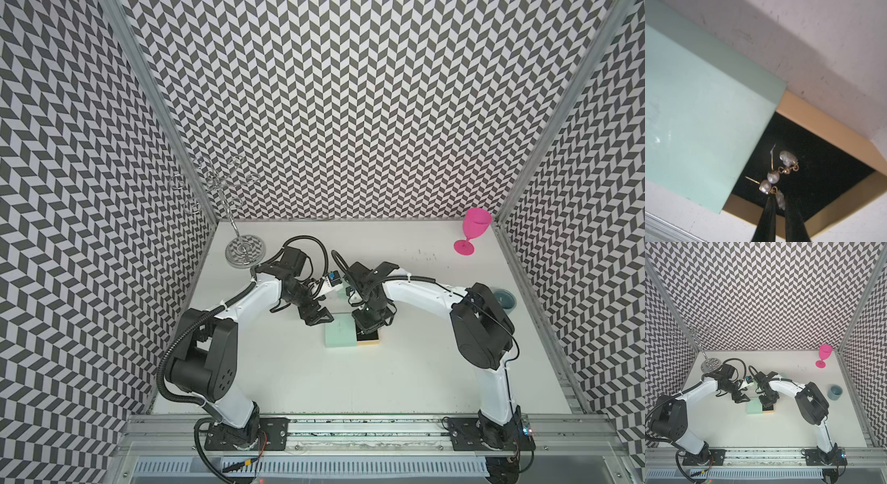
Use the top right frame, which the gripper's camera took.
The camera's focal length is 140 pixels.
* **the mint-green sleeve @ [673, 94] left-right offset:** 5 cm left
